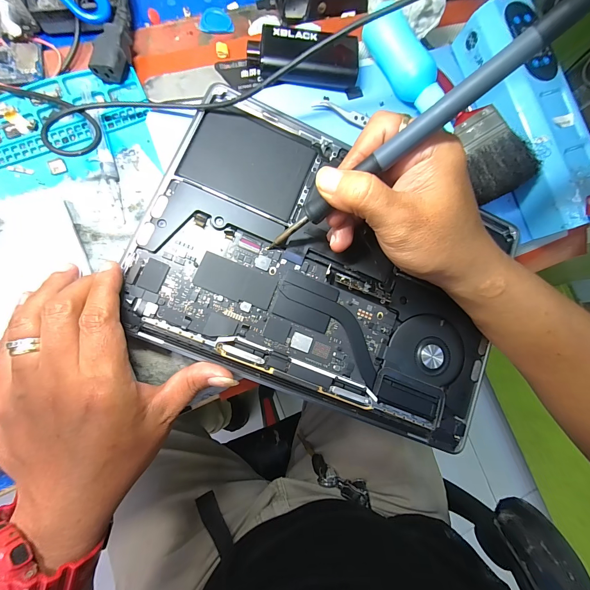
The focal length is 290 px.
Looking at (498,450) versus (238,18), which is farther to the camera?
(498,450)

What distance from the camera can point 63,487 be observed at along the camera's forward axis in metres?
0.170

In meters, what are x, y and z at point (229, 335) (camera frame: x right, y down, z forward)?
(-0.048, 0.030, 0.216)

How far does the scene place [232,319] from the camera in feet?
0.715

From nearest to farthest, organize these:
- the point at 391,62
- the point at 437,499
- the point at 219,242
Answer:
the point at 219,242
the point at 391,62
the point at 437,499

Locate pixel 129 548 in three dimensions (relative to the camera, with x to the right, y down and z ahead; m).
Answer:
(-0.219, 0.337, 0.387)

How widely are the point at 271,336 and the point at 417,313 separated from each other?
122mm

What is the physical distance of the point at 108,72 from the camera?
0.740 feet

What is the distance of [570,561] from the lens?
366 millimetres

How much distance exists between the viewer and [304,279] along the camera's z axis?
9.10 inches

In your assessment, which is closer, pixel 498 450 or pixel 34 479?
pixel 34 479

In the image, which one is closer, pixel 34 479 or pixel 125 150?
pixel 34 479

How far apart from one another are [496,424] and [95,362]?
1331mm

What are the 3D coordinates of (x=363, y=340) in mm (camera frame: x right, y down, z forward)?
(55, 37, 234)

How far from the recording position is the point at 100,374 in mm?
169

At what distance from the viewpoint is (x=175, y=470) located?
0.436m

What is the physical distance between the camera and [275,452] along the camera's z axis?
543mm

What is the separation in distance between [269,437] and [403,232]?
0.507 m

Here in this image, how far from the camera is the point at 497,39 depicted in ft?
0.844

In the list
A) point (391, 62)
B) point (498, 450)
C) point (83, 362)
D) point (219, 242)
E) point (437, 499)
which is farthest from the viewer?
point (498, 450)

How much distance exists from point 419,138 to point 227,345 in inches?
7.05

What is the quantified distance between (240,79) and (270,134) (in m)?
0.067

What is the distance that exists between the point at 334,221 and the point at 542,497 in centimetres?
150.7
